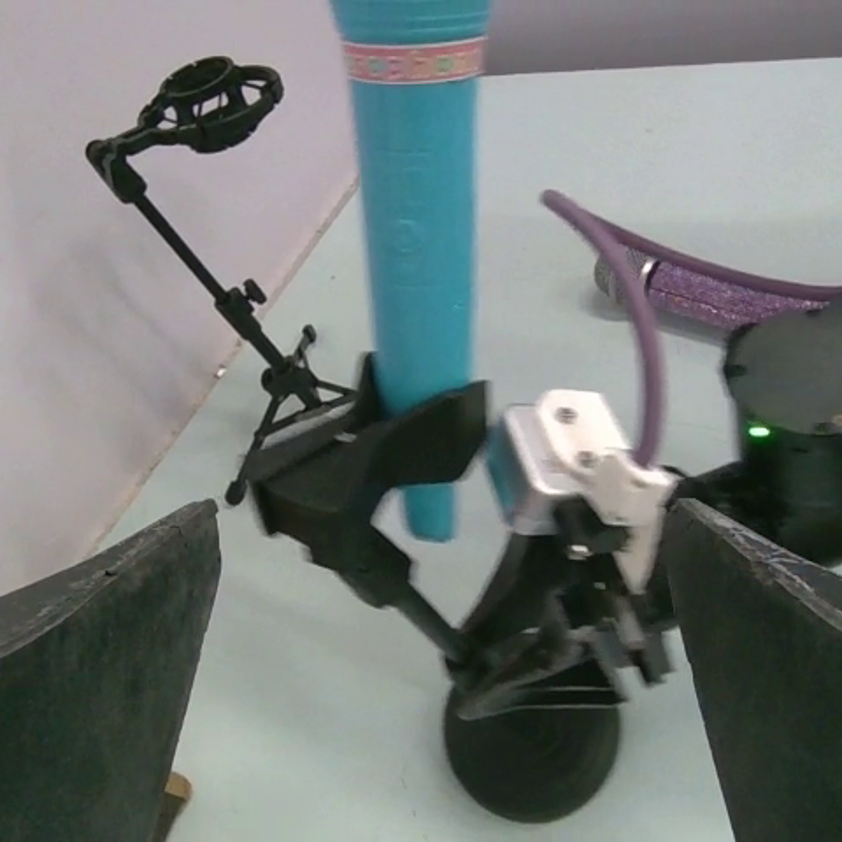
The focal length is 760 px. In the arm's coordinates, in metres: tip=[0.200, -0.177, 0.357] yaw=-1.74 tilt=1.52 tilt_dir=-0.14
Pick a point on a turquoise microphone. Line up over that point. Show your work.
Turquoise microphone: pixel (414, 39)
Spot straight below the gripper: (690, 812)
Gap right in the image ≈ 0.009 m (as if seen from straight overhead; perspective puts the point's pixel left of the landing spot)
Gap up in the image ≈ 0.108 m
Image right, in the arm's axes = (cos(yaw), sin(yaw)) = (cos(-1.74), sin(-1.74)) = (-0.168, -0.986)
Image up, in the arm's axes = (-sin(yaw), cos(yaw)) = (0.986, -0.168)
Move = gap right × image right + gap up × image up = 0.009 × (-0.168, -0.986) + 0.108 × (0.986, -0.168) = (0.105, -0.027) m
Goal = tip + move = (0.200, -0.177) + (0.105, -0.027) = (0.305, -0.204) m
Distance to move = √(0.105² + (-0.027)²) = 0.108 m
Lined up already (within 0.02 m)? 0.108 ≥ 0.02, so no
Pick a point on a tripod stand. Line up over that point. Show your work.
Tripod stand: pixel (199, 114)
Spot straight below the gripper: (690, 812)
Gap right in the image ≈ -0.205 m
Gap up in the image ≈ 0.382 m
Image right, in the arm's axes = (cos(yaw), sin(yaw)) = (cos(-1.74), sin(-1.74)) = (-0.168, -0.986)
Image up, in the arm's axes = (-sin(yaw), cos(yaw)) = (0.986, -0.168)
Move = gap right × image right + gap up × image up = -0.205 × (-0.168, -0.986) + 0.382 × (0.986, -0.168) = (0.411, 0.138) m
Goal = tip + move = (0.200, -0.177) + (0.411, 0.138) = (0.611, -0.039) m
Distance to move = √(0.411² + 0.138²) = 0.434 m
Lined up already (within 0.02 m)? 0.434 ≥ 0.02, so no
